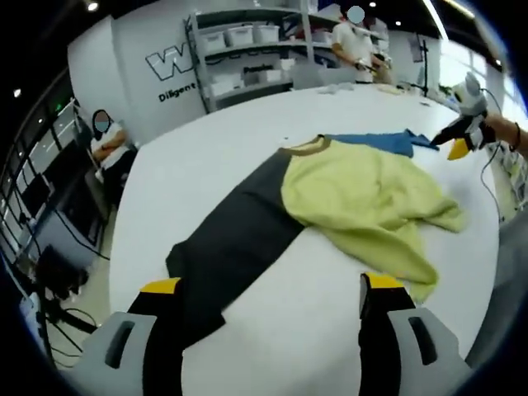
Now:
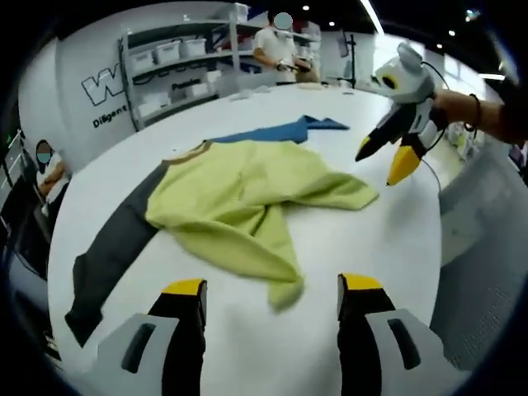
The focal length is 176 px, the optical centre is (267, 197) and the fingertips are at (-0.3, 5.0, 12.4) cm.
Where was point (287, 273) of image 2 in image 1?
[428, 278]
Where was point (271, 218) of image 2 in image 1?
[411, 230]
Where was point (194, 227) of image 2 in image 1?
[361, 233]
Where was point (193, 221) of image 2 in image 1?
[366, 227]
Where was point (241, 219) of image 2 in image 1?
[393, 228]
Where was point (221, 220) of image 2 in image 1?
[386, 228]
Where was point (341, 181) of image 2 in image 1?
[451, 207]
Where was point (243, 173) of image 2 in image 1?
[382, 183]
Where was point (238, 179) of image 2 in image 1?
[378, 188]
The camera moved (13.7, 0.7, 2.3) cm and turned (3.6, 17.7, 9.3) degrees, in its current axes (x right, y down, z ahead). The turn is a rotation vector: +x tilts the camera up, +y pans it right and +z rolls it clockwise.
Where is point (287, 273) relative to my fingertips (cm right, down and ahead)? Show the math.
Match in image 1: (428, 278)
Lens distortion: too large to triangulate
Depth by eye ≈ 14.7 cm
Right of the camera ≈ 1.8 cm
Down from the camera ≈ 6.9 cm
From the fingertips = (right, down, depth) − fingertips = (1.8, 6.9, 14.7) − (-0.3, 5.0, 12.4) = (2.1, 1.9, 2.3) cm
Between the fingers? no
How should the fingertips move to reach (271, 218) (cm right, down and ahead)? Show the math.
Match in image 1: (411, 230)
Lens distortion: too large to triangulate
Depth by eye ≈ 21.0 cm
Right of the camera = (x − centre x) × depth ÷ focal length = (271 − 267) × 21.0 ÷ 176 = 0.5 cm
Down from the camera = (y − centre y) × depth ÷ focal length = (218 − 197) × 21.0 ÷ 176 = 2.5 cm
From the fingertips = (right, down, depth) − fingertips = (0.5, 2.5, 21.0) − (-0.3, 5.0, 12.4) = (0.8, -2.5, 8.6) cm
Between the fingers? no
